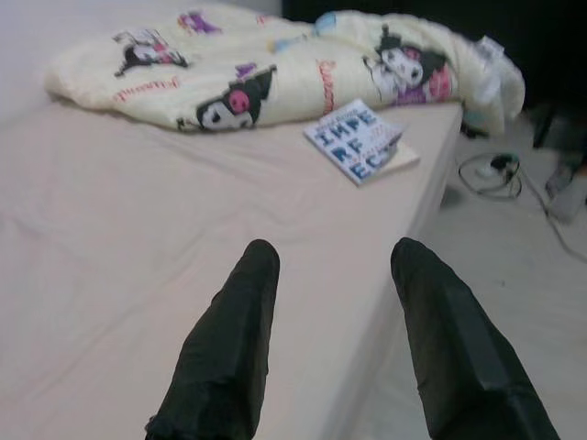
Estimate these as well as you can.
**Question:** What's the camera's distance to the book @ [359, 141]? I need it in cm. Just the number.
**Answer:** 70.5

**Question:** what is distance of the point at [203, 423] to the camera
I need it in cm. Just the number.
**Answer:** 14.7

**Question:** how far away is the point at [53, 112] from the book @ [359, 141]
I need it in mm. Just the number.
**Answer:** 670

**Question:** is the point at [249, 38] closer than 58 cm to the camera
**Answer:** no

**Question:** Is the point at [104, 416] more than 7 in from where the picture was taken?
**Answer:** yes

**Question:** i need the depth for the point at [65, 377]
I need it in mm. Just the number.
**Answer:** 398

